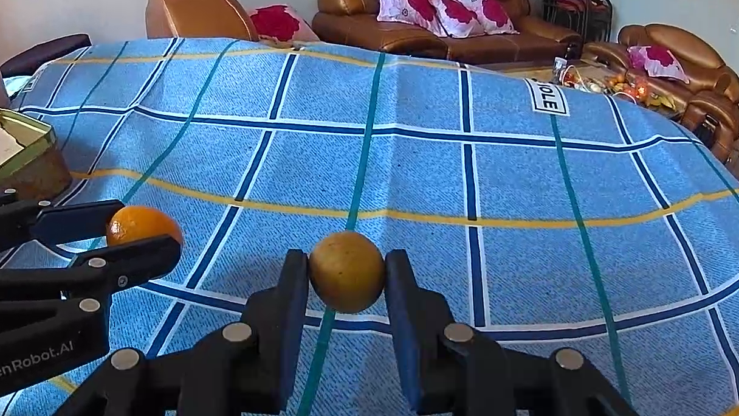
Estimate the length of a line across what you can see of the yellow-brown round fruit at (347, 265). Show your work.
Actual span ≈ 2.6 cm
Edges: (346, 231), (349, 312)
Span in the image = √((349 − 346)² + (312 − 231)²) = 81 px
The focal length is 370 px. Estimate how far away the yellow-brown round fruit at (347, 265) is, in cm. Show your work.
Distance from the camera = focal length × actual span ÷ span in the image = 370 × 2.6 ÷ 81 = 11.9 cm
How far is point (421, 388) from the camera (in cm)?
6.5
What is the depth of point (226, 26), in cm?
117.9
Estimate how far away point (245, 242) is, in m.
0.219
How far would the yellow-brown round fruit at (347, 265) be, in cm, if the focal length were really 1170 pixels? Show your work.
Distance from the camera = focal length × actual span ÷ span in the image = 1170 × 2.6 ÷ 81 = 37.6 cm
